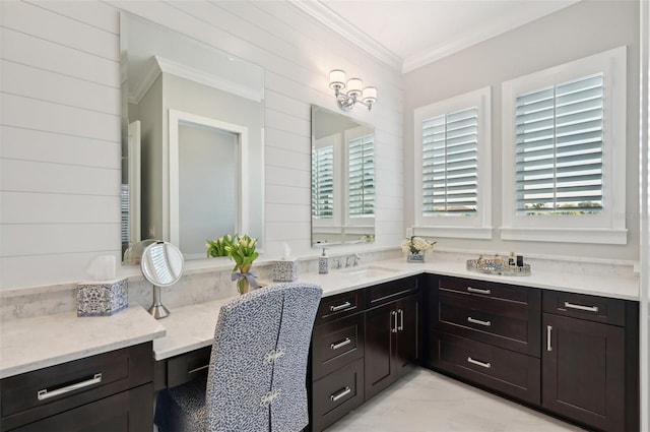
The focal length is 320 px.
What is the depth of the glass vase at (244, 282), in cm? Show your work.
Endpoints: (244, 266), (243, 294)
Physical size ≈ 16.7 cm
Apparent size = √((244 - 243)² + (294 - 266)²) = 28 px
Depth = focal length · physical size / apparent size = 320 · 16.7 / 28 = 190.9 cm
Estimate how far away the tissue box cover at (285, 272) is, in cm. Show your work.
Endpoints: (272, 271), (297, 271)
Physical size ≈ 16.8 cm
Apparent size = 297 - 272 = 25 px
Depth = focal length · physical size / apparent size = 320 · 16.8 / 25 = 215.0 cm
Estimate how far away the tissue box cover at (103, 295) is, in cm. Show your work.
Endpoints: (76, 297), (128, 297)
Physical size ≈ 23.2 cm
Apparent size = 128 - 76 = 52 px
Depth = focal length · physical size / apparent size = 320 · 23.2 / 52 = 142.8 cm
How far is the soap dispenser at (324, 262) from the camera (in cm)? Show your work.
Endpoints: (323, 247), (323, 274)
Physical size ≈ 21.5 cm
Apparent size = 274 - 247 = 27 px
Depth = focal length · physical size / apparent size = 320 · 21.5 / 27 = 254.8 cm
